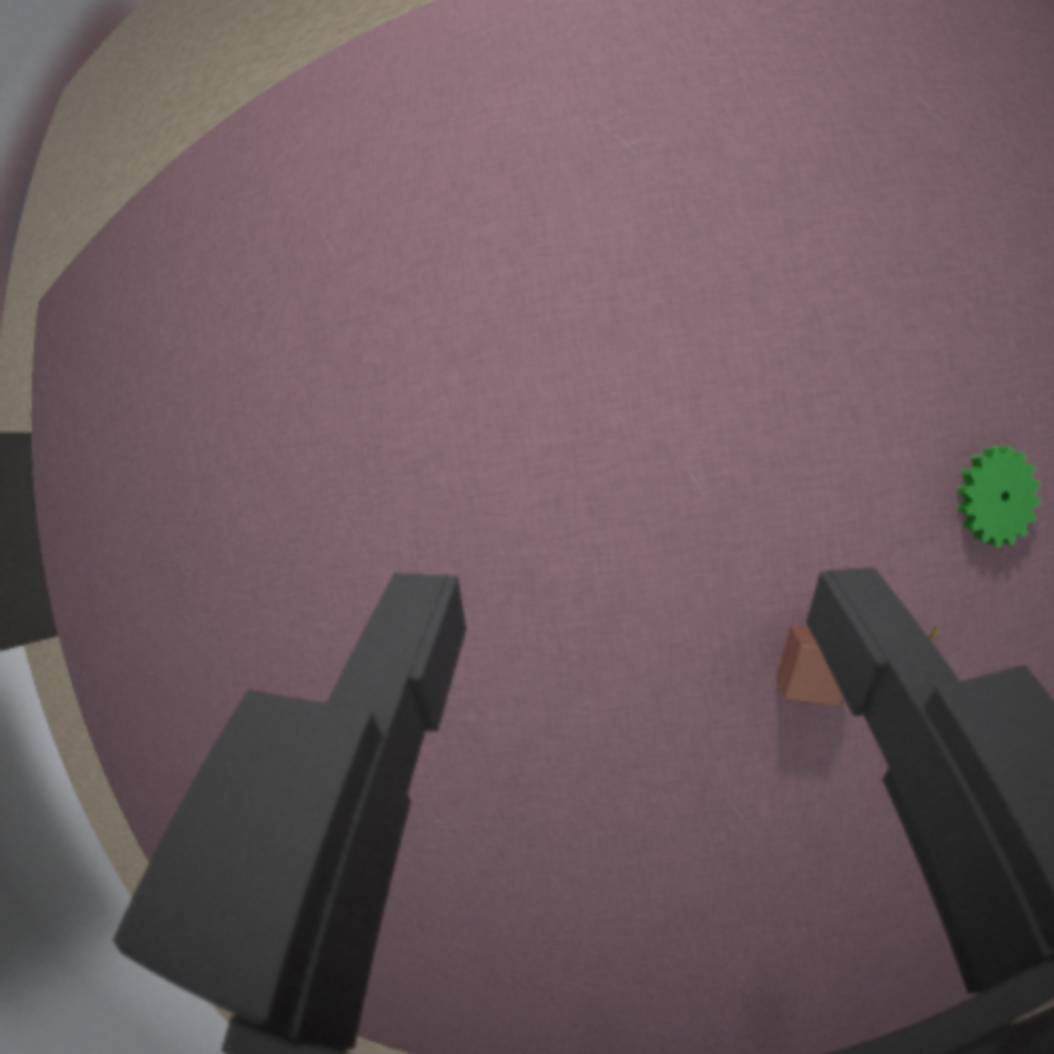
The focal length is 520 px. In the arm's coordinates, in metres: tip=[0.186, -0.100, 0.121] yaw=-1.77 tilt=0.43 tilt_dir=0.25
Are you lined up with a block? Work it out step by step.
Block: at (805, 670)
Going straight down, the gripper lands at: (669, 526)
Gap right in the image ~ 0.062 m
Gap up in the image ~ -0.060 m
Image right, in the arm's axes = (cos(yaw), sin(yaw)) = (cos(-1.77), sin(-1.77)) = (-0.198, -0.980)
Image up, in the arm's axes = (-sin(yaw), cos(yaw)) = (0.980, -0.198)
Move = gap right * image right + gap up * image up = 0.062 * (-0.198, -0.980) + (-0.060) * (0.980, -0.198) = (-0.071, -0.049) m
New position = tip + move = (0.186, -0.100) + (-0.071, -0.049) = (0.115, -0.149) m
Distance to move = sqrt((-0.071)**2 + (-0.049)**2) = 0.086 m
Lined up (within 0.02 m)? 0.086 >= 0.02, so no
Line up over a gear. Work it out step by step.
Gear: at (998, 495)
Going straight down, the gripper lands at: (669, 526)
Gap right in the image ~ 0.164 m
Gap up in the image ~ 0.016 m
Image right, in the arm's axes = (cos(yaw), sin(yaw)) = (cos(-1.77), sin(-1.77)) = (-0.198, -0.980)
Image up, in the arm's axes = (-sin(yaw), cos(yaw)) = (0.980, -0.198)
Move = gap right * image right + gap up * image up = 0.164 * (-0.198, -0.980) + 0.016 * (0.980, -0.198) = (-0.017, -0.164) m
New position = tip + move = (0.186, -0.100) + (-0.017, -0.164) = (0.169, -0.264) m
Distance to move = sqrt((-0.017)**2 + (-0.164)**2) = 0.165 m
Lined up before the move (within 0.02 m)? 0.165 >= 0.02, so no
